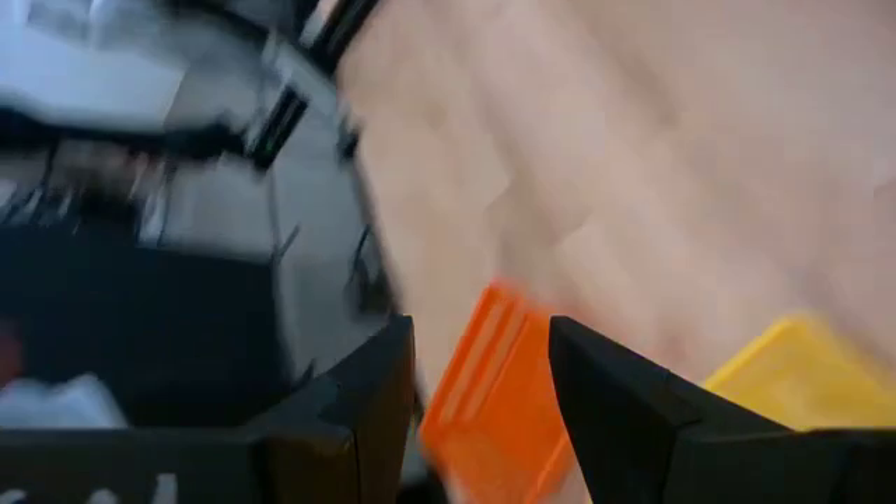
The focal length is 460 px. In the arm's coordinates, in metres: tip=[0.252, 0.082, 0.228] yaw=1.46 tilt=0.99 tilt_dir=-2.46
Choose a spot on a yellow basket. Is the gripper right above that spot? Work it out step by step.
Yellow basket: at (801, 378)
Spot straight below the gripper: (729, 356)
Offset right in the picture ≈ 0.017 m
Offset up in the picture ≈ -0.011 m
Picture right, in the arm's axes = (cos(yaw), sin(yaw)) = (cos(1.46), sin(1.46)) = (0.111, 0.994)
Picture up, in the arm's axes = (-sin(yaw), cos(yaw)) = (-0.994, 0.111)
Move = offset right × picture right + offset up × picture up = 0.017 × (0.111, 0.994) + (-0.011) × (-0.994, 0.111) = (0.013, 0.016) m
New position = tip + move = (0.252, 0.082) + (0.013, 0.016) = (0.265, 0.098) m
Distance to move = √(0.013² + 0.016²) = 0.021 m
Lined up (within 0.02 m)? 0.021 ≥ 0.02, so no
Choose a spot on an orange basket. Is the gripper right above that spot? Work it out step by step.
Orange basket: at (493, 431)
Spot straight below the gripper: (729, 356)
Offset right in the picture ≈ -0.210 m
Offset up in the picture ≈ -0.055 m
Picture right, in the arm's axes = (cos(yaw), sin(yaw)) = (cos(1.46), sin(1.46)) = (0.111, 0.994)
Picture up, in the arm's axes = (-sin(yaw), cos(yaw)) = (-0.994, 0.111)
Move = offset right × picture right + offset up × picture up = -0.210 × (0.111, 0.994) + (-0.055) × (-0.994, 0.111) = (0.031, -0.215) m
New position = tip + move = (0.252, 0.082) + (0.031, -0.215) = (0.283, -0.133) m
Distance to move = √(0.031² + (-0.215)²) = 0.217 m
Lined up (within 0.02 m)? 0.217 ≥ 0.02, so no
